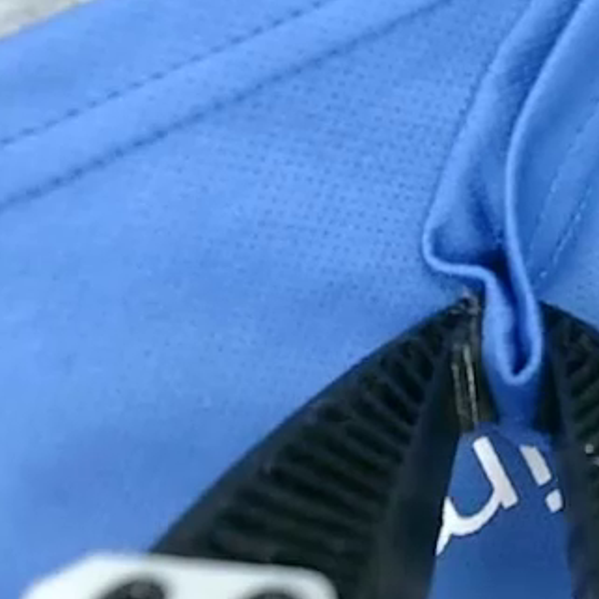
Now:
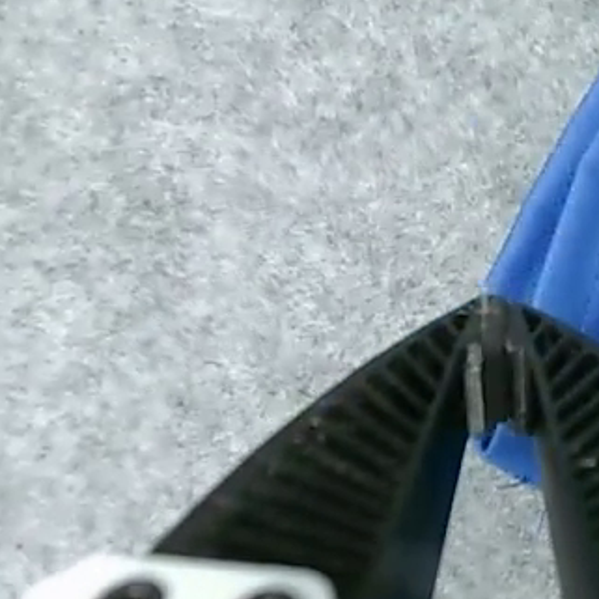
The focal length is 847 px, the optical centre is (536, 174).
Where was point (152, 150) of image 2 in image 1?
out of view
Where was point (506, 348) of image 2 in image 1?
moved
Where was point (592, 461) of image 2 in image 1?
on the gripper
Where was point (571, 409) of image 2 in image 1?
on the gripper
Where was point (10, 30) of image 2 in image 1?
out of view
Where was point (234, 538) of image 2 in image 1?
on the gripper
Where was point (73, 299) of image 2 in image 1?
out of view
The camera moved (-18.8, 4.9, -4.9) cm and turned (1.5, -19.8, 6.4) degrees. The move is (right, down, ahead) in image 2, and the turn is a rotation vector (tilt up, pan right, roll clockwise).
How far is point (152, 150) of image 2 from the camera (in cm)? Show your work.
Same point in image 1: out of view, so can't triangulate
Estimated depth ≈ 17.7 cm
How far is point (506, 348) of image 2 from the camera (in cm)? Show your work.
Same point in image 1: it moved, so can't triangulate
Estimated depth ≈ 12.1 cm
